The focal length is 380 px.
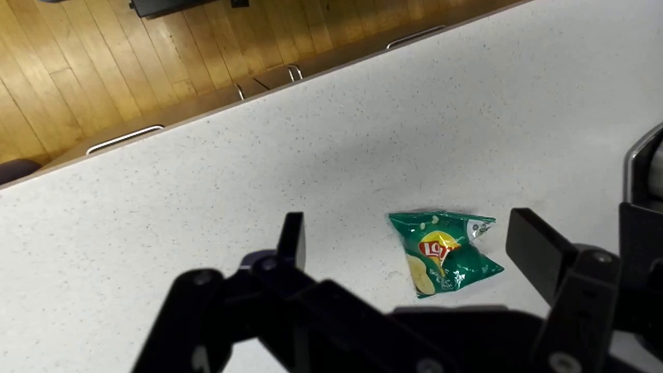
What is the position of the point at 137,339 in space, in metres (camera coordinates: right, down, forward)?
(-0.240, 0.191, 0.459)

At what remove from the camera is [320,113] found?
1.432 feet

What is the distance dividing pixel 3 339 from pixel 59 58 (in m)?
0.930

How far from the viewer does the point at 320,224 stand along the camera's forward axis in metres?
0.481

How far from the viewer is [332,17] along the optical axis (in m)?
1.225

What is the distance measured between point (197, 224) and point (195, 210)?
1.8 cm

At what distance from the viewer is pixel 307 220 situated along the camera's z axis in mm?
474

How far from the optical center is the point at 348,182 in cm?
47.3

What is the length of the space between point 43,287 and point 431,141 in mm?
478

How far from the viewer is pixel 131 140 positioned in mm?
396

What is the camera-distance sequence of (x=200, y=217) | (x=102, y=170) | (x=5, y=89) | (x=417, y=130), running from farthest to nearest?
(x=5, y=89)
(x=417, y=130)
(x=200, y=217)
(x=102, y=170)

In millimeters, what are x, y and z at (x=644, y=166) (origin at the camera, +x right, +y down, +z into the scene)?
(485, -25, 592)

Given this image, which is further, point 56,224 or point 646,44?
point 646,44

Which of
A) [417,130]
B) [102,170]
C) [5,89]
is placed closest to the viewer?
[102,170]

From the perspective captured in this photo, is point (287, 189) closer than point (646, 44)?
Yes

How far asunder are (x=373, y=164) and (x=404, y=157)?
0.143 feet

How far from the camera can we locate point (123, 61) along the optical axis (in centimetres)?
111.0

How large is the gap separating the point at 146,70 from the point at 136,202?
0.877 metres

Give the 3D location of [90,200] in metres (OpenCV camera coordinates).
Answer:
(-0.256, 0.019, 0.397)

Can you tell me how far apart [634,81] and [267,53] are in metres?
0.962

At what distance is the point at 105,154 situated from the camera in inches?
15.26

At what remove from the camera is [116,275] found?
42.9 cm

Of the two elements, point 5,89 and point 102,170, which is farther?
point 5,89
